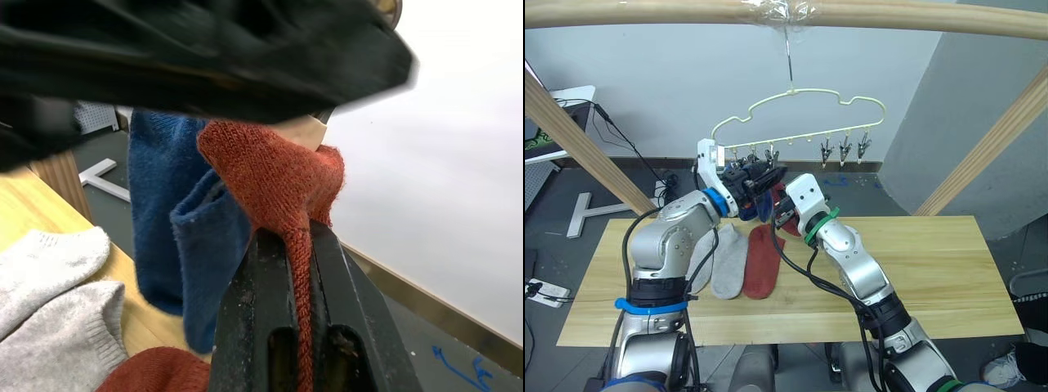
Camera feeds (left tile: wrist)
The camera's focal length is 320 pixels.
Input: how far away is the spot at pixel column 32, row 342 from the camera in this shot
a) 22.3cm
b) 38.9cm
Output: a
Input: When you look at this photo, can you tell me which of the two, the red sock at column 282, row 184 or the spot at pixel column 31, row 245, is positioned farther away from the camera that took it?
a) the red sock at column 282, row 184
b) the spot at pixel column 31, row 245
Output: b
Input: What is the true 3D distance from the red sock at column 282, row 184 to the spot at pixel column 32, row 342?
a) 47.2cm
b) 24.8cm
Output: b
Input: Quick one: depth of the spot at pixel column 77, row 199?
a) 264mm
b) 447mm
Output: b
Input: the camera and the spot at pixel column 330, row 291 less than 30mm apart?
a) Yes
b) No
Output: b
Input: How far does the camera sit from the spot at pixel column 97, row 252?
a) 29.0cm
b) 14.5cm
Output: a
